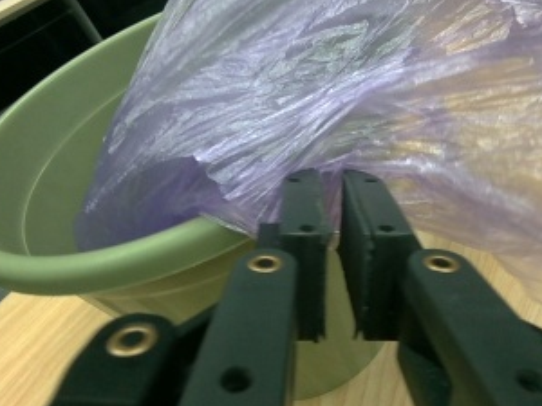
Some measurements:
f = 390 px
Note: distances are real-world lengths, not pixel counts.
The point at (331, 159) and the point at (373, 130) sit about 0.6in from each other.
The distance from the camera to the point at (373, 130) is 4.3in.
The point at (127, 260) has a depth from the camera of 4.4in.
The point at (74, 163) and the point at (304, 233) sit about 8.2in from each other.
